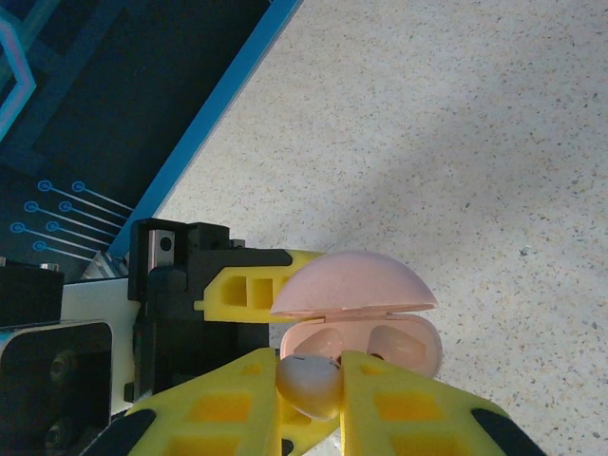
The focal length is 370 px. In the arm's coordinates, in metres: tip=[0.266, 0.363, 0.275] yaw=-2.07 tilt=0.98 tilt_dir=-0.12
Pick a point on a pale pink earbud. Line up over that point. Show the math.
Pale pink earbud: at (309, 385)
Spot straight below the gripper: (310, 369)
Gap right in the image ~ 0.006 m
Gap up in the image ~ -0.004 m
Image right, in the arm's axes = (cos(yaw), sin(yaw)) = (cos(-2.07), sin(-2.07)) = (-0.479, -0.878)
Image up, in the arm's axes = (-sin(yaw), cos(yaw)) = (0.878, -0.479)
Move = gap right * image right + gap up * image up = 0.006 * (-0.479, -0.878) + (-0.004) * (0.878, -0.479) = (-0.006, -0.003) m
Goal = tip + move = (0.266, 0.363) + (-0.006, -0.003) = (0.260, 0.360) m
Length of the move = sqrt((-0.006)**2 + (-0.003)**2) = 0.007 m
Lined up already (within 0.02 m)? 0.007 < 0.02, so yes
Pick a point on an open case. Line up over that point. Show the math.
Open case: at (389, 347)
Spot straight below the gripper: (310, 369)
Gap right in the image ~ 0.013 m
Gap up in the image ~ 0.007 m
Image right, in the arm's axes = (cos(yaw), sin(yaw)) = (cos(-2.07), sin(-2.07)) = (-0.479, -0.878)
Image up, in the arm's axes = (-sin(yaw), cos(yaw)) = (0.878, -0.479)
Move = gap right * image right + gap up * image up = 0.013 * (-0.479, -0.878) + 0.007 * (0.878, -0.479) = (0.000, -0.015) m
Goal = tip + move = (0.266, 0.363) + (0.000, -0.015) = (0.266, 0.348) m
Length of the move = sqrt(0.000**2 + (-0.015)**2) = 0.015 m
Lined up already (within 0.02 m)? 0.015 < 0.02, so yes
